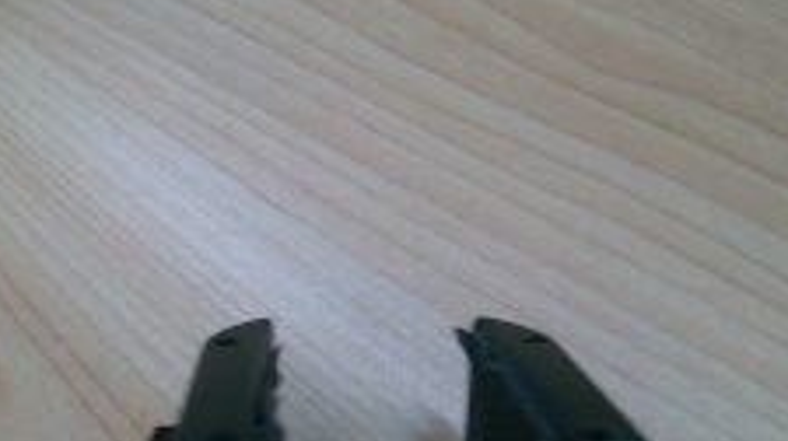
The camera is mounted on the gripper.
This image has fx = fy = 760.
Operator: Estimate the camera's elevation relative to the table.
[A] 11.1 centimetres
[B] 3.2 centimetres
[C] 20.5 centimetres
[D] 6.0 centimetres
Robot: [A]
